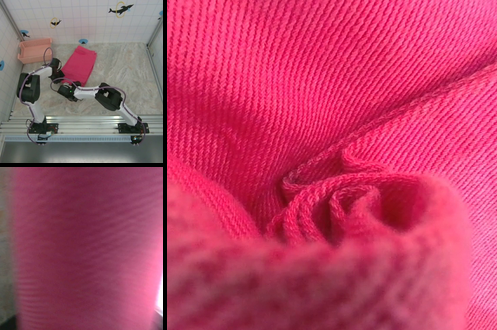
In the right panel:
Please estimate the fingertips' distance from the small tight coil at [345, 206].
The gap is 2.4 centimetres.
